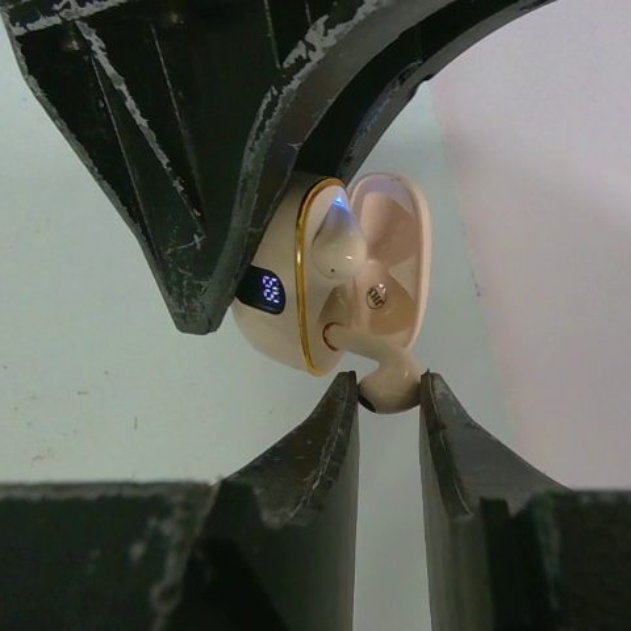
Planning a pinch grasp on the cream earbud at (339, 246): how wide is it (m)? Answer in a sentence.
=> The real width of the cream earbud at (339, 246) is roughly 0.015 m.
At what distance from the camera does the cream earbud at (339, 246) appear (m)? Answer in a sentence.
=> The range from the camera to the cream earbud at (339, 246) is 0.134 m.
